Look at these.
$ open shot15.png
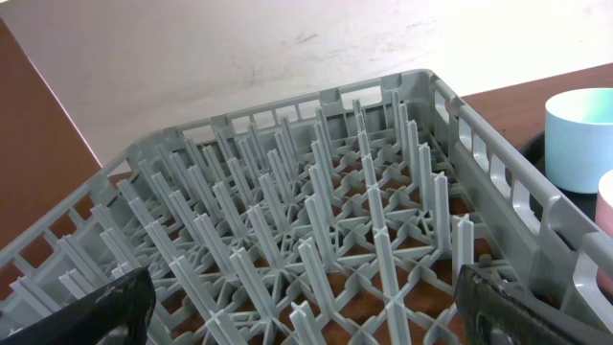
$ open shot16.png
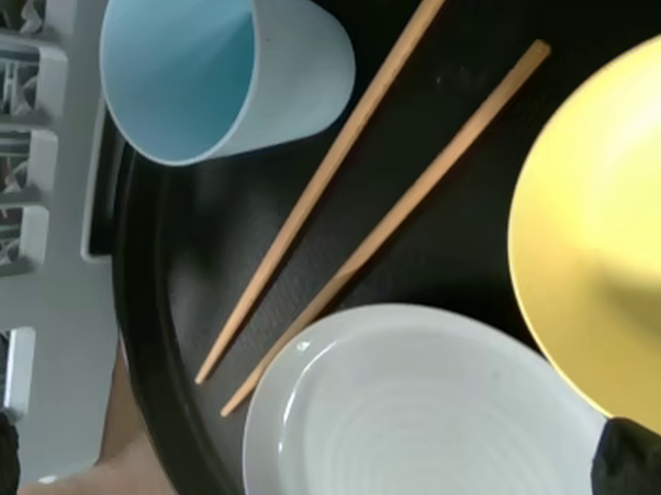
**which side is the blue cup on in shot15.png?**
right

